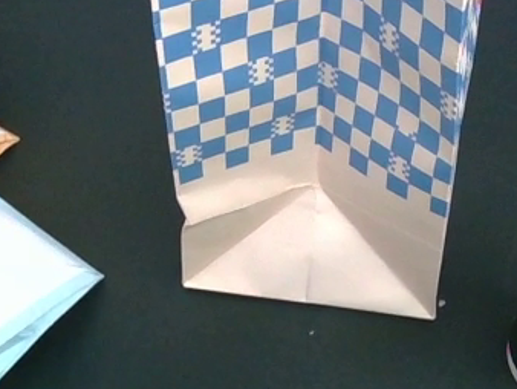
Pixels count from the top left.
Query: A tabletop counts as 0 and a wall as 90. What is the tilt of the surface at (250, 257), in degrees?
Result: 67
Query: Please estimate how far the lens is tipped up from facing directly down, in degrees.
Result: 38
